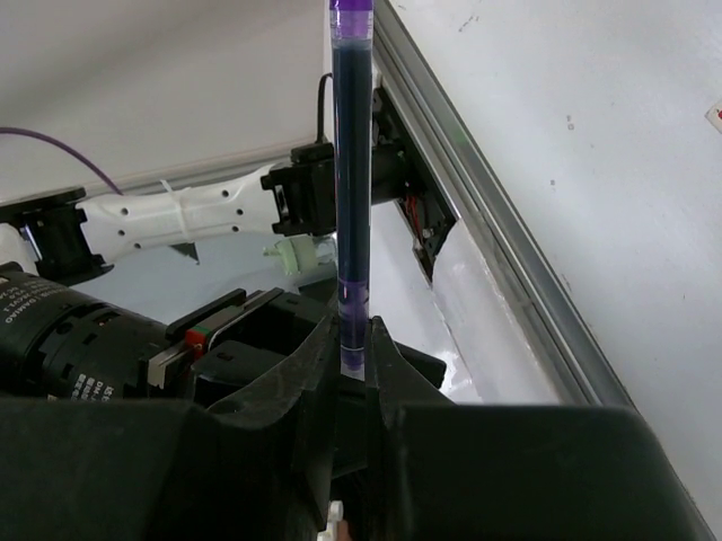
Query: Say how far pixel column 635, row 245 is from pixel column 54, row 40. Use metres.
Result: ~0.655 m.
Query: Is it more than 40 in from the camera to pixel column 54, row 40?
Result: Nope.
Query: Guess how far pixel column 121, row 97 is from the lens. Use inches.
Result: ~24.3 in.
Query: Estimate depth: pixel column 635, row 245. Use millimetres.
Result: ~236 mm.
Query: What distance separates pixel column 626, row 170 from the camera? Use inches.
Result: ~9.0 in.
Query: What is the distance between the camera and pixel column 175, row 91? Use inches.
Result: ~25.2 in.
